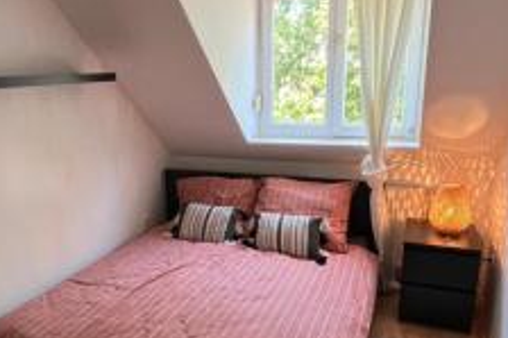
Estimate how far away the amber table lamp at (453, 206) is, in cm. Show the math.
Edge pixels: (450, 183), (450, 236)
Actual span ≈ 30.9 cm
Span in pixels = 236 − 183 = 53 px
Focal length ≈ 460 px
Distance = focal length × actual span ÷ span in pixels = 460 × 30.9 ÷ 53 = 268.2 cm
